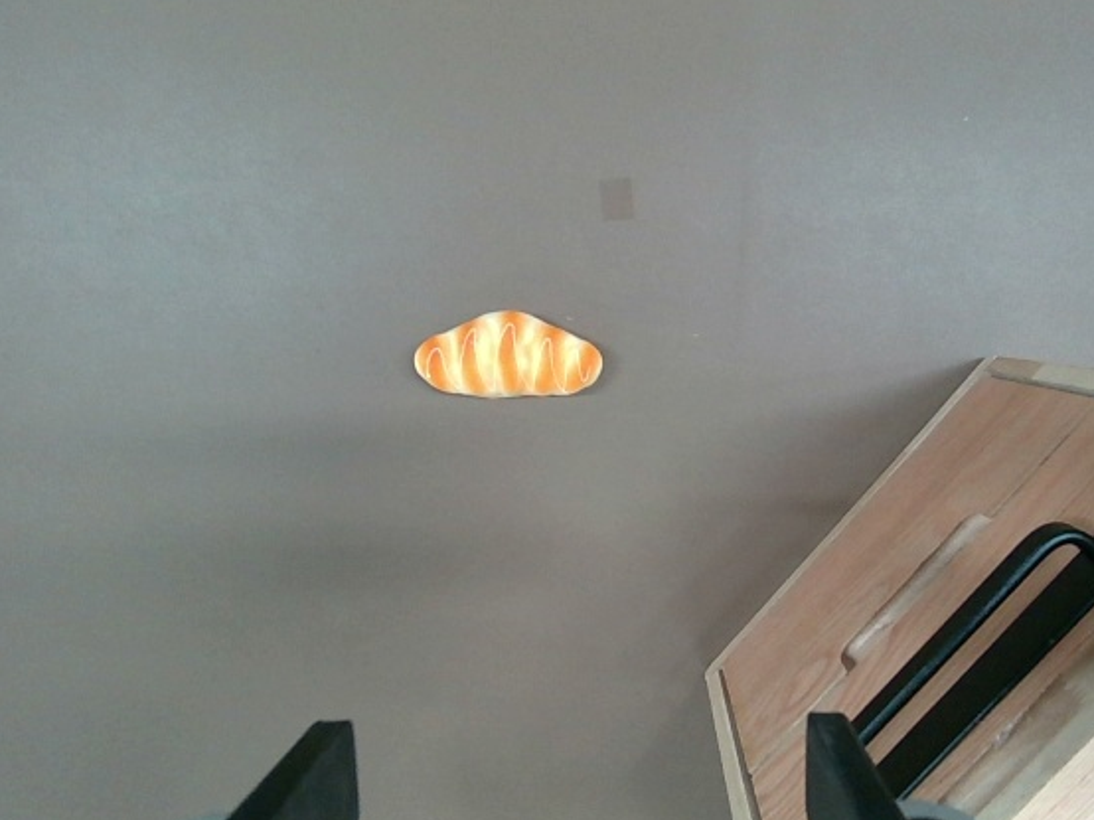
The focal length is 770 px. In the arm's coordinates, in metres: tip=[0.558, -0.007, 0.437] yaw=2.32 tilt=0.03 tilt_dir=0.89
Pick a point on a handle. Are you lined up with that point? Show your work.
Handle: at (994, 625)
Going straight down, the gripper lands at: (612, 408)
Gap right in the picture ~ 0.192 m
Gap up in the picture ~ -0.077 m
Picture right, in the arm's axes = (cos(yaw), sin(yaw)) = (cos(2.32), sin(2.32)) = (-0.681, 0.732)
Picture up, in the arm's axes = (-sin(yaw), cos(yaw)) = (-0.732, -0.681)
Move = gap right * picture right + gap up * picture up = 0.192 * (-0.681, 0.732) + (-0.077) * (-0.732, -0.681) = (-0.074, 0.193) m
Target = tip + move = (0.558, -0.007) + (-0.074, 0.193) = (0.484, 0.186) m
Length of the move = sqrt((-0.074)**2 + 0.193**2) = 0.207 m
Lined up (within 0.02 m)? 0.207 >= 0.02, so no
